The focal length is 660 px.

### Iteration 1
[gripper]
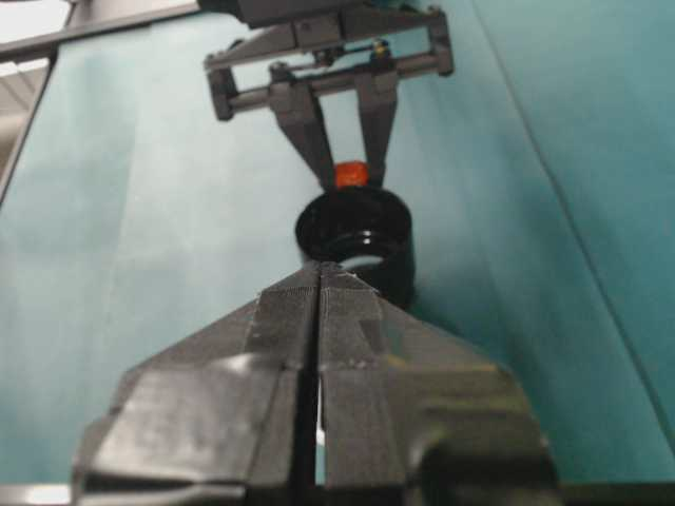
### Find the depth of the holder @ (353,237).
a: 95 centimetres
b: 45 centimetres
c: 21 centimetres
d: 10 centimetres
b

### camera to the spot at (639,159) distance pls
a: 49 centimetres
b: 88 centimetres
a

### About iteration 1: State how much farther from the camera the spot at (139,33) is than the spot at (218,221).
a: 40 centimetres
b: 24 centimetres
b

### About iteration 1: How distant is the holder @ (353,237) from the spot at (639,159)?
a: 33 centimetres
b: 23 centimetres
b


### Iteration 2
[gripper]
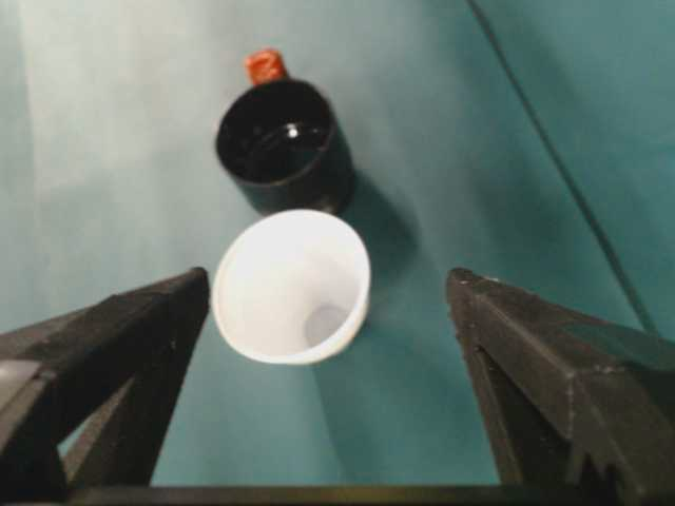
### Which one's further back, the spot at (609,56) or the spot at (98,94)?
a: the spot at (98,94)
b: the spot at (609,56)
a

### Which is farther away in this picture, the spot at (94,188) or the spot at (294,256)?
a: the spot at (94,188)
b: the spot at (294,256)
a

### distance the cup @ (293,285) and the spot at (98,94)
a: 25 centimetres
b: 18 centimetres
a

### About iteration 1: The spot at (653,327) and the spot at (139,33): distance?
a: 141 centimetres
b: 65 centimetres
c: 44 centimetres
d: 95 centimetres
b

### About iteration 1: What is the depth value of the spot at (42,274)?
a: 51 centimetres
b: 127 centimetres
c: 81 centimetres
a

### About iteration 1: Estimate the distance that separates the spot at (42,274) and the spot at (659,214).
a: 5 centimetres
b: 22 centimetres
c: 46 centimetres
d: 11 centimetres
c

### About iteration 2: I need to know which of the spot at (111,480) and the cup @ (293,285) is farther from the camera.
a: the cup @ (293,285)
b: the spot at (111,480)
a

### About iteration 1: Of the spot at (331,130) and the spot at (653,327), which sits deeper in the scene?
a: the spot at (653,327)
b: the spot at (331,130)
b

